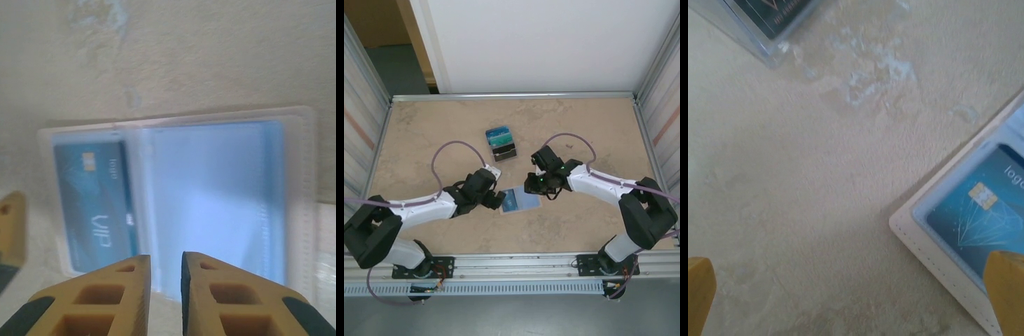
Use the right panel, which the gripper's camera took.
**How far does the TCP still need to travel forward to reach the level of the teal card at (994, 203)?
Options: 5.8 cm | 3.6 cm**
3.6 cm

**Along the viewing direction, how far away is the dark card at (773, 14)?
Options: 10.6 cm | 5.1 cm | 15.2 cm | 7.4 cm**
15.2 cm

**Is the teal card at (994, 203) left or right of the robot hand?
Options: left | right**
right

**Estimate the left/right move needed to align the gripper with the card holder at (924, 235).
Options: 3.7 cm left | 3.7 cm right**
3.7 cm right

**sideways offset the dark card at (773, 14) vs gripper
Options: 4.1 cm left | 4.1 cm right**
4.1 cm left

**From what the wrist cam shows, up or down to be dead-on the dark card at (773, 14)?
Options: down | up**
up

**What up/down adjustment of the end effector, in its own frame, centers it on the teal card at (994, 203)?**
0.2 cm up

